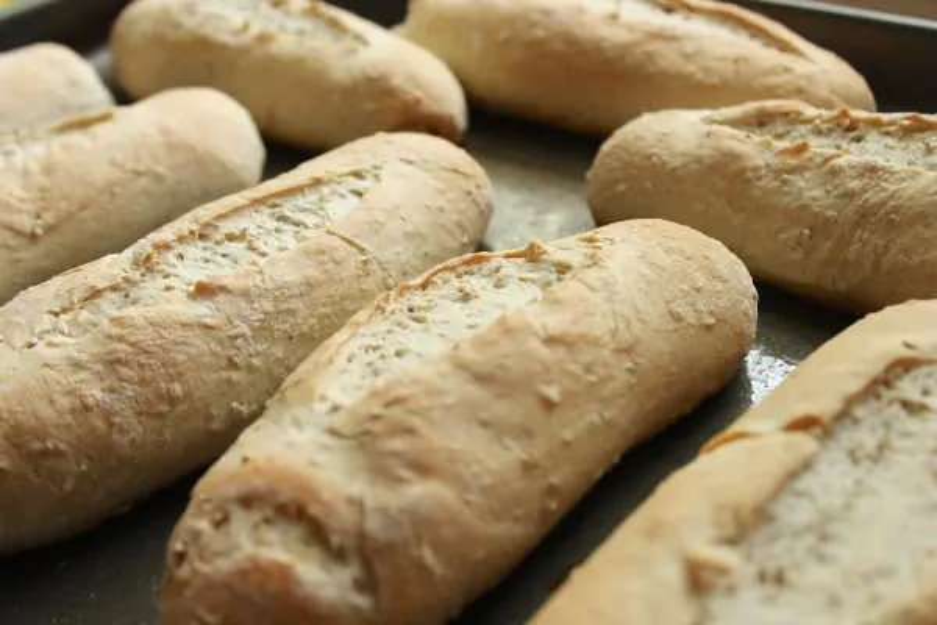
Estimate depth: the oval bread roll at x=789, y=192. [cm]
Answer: 58.8 centimetres.
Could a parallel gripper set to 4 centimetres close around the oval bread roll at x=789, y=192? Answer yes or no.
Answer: No.
